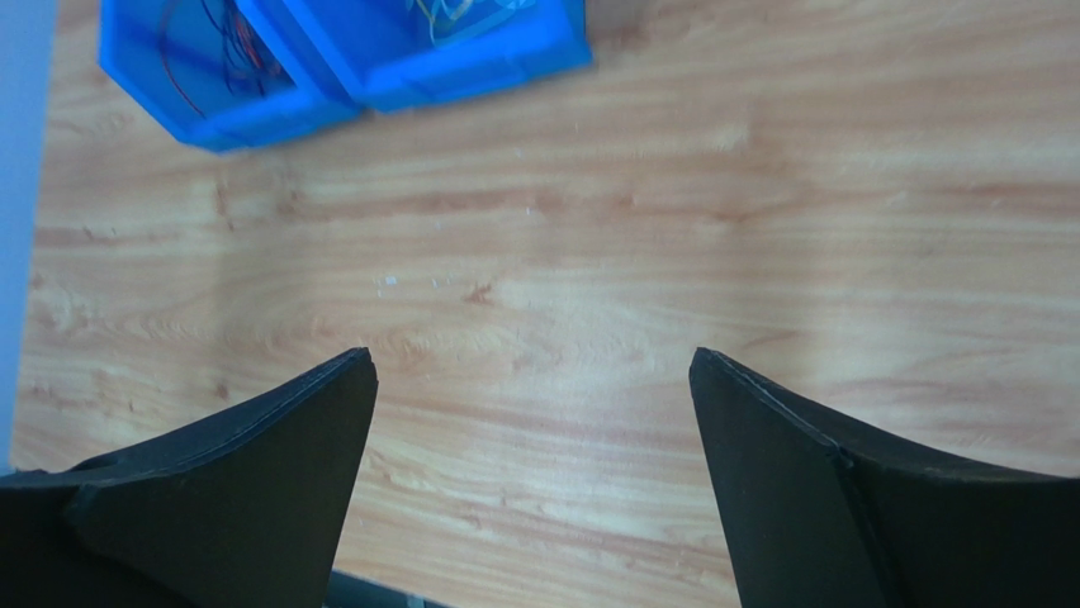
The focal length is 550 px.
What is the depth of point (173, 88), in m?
0.40
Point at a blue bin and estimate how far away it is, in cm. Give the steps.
Pixel: (399, 70)
Edges: (323, 56), (591, 56)
Size in pixels = 591 - 323 = 268 px
Physical size ≈ 15.9 cm
Depth = focal length × physical size / size in pixels = 550 × 15.9 / 268 = 32.6 cm
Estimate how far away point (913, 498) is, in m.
0.06
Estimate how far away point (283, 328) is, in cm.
43.5
